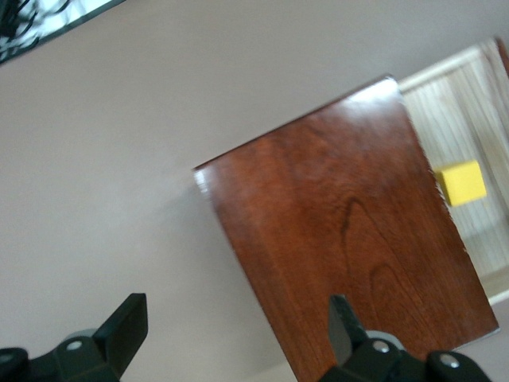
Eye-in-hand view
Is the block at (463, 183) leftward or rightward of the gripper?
right
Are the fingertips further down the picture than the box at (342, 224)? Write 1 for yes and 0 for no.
1
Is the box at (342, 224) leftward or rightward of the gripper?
right
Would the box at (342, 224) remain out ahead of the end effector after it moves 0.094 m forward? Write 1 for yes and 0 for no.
1
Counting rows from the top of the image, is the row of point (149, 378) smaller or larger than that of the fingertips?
larger
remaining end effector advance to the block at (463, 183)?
about 28.5 cm
